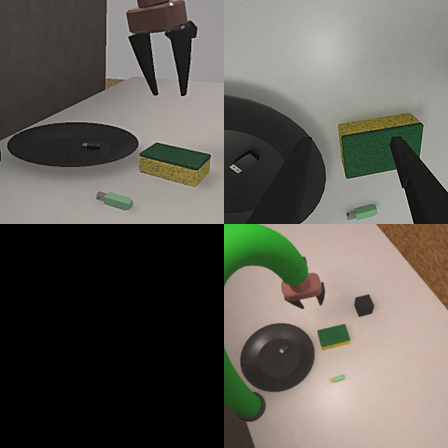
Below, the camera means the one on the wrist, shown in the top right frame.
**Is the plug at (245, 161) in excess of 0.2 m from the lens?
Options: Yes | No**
Yes

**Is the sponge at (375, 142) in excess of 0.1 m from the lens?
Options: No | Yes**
Yes

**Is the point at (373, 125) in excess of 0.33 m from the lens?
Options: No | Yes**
No

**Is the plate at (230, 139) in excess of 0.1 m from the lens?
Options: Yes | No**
Yes

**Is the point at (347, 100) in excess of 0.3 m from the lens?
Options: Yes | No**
No

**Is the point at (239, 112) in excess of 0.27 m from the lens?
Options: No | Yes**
No

